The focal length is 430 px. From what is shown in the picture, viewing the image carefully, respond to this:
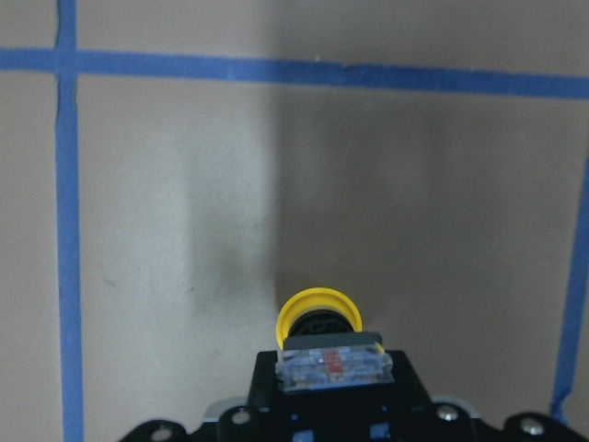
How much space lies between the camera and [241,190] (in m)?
0.199

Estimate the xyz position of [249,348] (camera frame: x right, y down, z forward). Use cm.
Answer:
(-2.3, 6.1, 20.9)

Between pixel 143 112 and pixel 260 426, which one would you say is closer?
pixel 260 426

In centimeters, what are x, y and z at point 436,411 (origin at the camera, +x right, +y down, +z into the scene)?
(3.7, 5.0, 11.2)

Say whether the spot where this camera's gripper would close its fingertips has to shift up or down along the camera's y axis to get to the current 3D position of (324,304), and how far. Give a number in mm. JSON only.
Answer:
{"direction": "up", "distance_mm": 21}

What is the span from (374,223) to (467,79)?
3.08 inches

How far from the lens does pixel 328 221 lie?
7.95 inches

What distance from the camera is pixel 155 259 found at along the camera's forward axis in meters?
0.201

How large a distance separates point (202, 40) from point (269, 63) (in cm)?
3.1

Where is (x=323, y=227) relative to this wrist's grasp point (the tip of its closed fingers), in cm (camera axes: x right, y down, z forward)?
(0.0, -5.5, 4.2)

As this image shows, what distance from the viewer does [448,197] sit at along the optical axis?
203mm

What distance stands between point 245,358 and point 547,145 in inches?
6.95

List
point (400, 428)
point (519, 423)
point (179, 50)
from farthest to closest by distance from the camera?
point (179, 50)
point (400, 428)
point (519, 423)

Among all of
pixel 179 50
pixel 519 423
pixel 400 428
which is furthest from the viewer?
pixel 179 50

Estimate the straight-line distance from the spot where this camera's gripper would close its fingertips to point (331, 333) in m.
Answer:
0.016

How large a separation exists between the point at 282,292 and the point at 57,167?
0.118 metres

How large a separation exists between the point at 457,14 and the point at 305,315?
0.492 ft

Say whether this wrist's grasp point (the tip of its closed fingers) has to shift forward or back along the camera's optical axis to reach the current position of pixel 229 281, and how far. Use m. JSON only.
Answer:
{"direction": "forward", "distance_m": 0.044}

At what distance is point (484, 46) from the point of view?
0.194 meters

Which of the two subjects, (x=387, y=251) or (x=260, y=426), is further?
(x=387, y=251)

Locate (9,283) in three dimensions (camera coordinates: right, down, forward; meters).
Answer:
(-0.135, 0.028, 0.199)

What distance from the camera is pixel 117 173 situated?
195mm

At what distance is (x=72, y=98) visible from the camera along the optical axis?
0.190 m

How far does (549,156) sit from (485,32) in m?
0.065

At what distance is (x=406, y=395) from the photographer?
125 mm

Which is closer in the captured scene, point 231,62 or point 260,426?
point 260,426

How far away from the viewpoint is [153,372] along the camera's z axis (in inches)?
8.19
